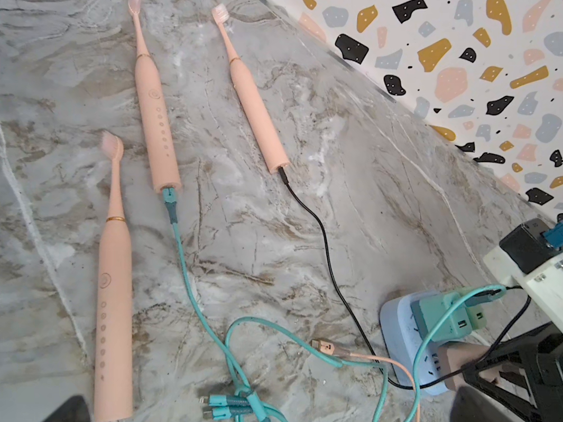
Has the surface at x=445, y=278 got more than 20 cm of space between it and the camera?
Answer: yes
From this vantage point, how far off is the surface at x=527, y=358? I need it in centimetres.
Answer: I'd say 27.9 cm.
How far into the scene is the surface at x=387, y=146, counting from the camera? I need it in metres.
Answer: Its depth is about 0.546 m.
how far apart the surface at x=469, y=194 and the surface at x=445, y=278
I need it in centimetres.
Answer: Around 18.9 cm, point to point.
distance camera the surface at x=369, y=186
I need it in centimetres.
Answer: It's 48.8 cm away.
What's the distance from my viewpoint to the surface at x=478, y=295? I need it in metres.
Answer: Depth: 0.373 m.
